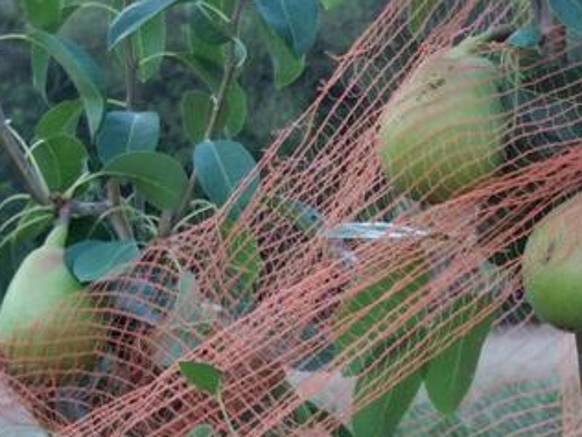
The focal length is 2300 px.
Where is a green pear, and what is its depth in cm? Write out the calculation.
Location: (444, 126)
Edges: (413, 198), (474, 52)
Span in pixels = sqrt((474 - 413)**2 + (198 - 52)**2) = 158 px
True span ~ 7.7 cm
Depth = focal length * true span / span in pixels = 2300 * 7.7 / 158 = 112.1 cm
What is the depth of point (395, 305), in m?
1.16
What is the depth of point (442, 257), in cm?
115.6
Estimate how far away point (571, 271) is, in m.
1.09
